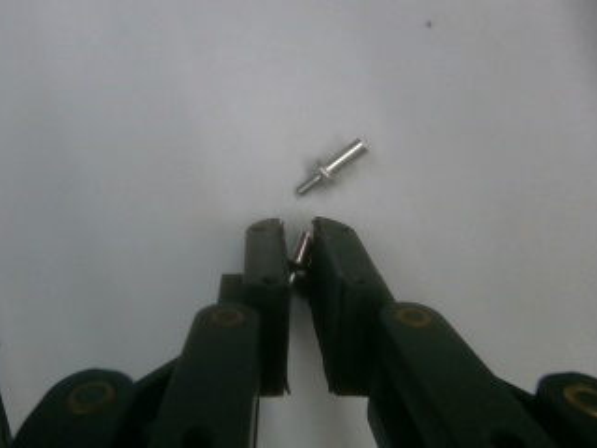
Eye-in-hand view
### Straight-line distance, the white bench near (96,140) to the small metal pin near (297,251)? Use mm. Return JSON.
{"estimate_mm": 63}

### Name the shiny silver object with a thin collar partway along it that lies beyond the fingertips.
a small metal pin

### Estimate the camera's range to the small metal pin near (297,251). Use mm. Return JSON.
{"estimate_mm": 99}

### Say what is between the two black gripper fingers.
a small shiny metal piece

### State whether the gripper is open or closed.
The gripper is mostly closed, with a small gap between its fingers.

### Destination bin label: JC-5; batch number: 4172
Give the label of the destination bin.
JC-5

